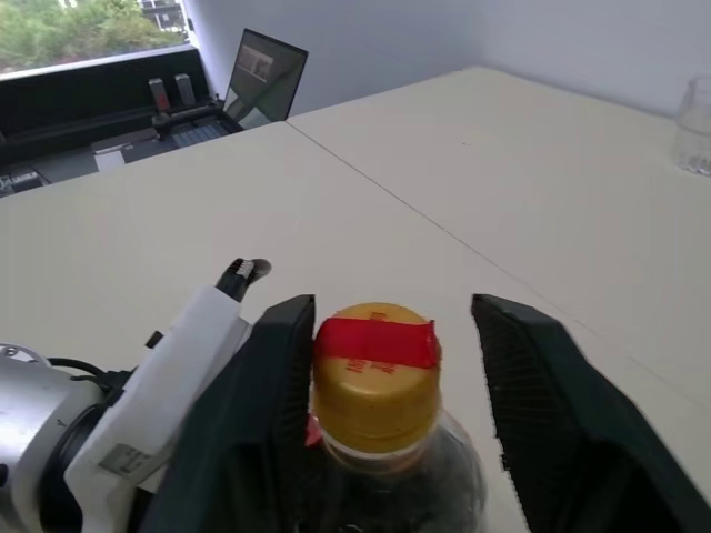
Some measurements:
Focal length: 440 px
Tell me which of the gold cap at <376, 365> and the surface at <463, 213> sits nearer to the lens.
The gold cap at <376, 365>
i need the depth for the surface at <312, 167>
53.4 cm
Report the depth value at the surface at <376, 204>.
45.1 cm
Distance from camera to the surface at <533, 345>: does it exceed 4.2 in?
No
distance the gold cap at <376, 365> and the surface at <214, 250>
35.2 cm
